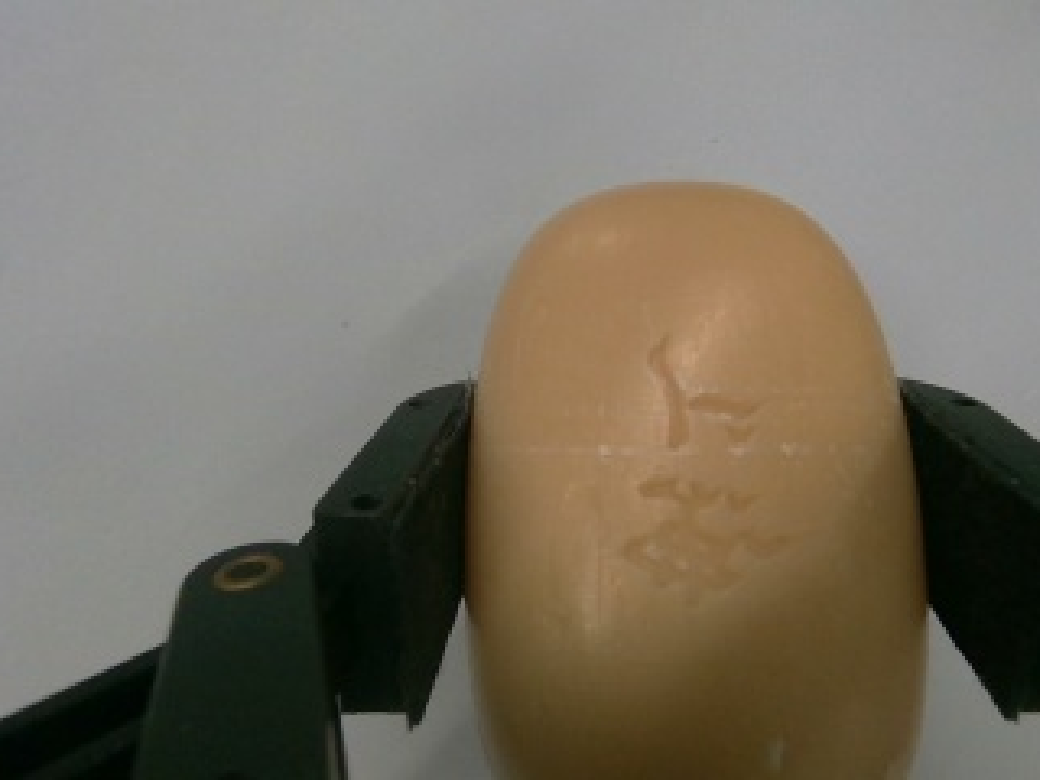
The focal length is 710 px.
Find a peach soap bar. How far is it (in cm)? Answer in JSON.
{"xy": [697, 573], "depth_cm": 6.8}
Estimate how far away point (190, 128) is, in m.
0.17
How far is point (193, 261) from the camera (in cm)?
15.5
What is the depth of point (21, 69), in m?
0.18
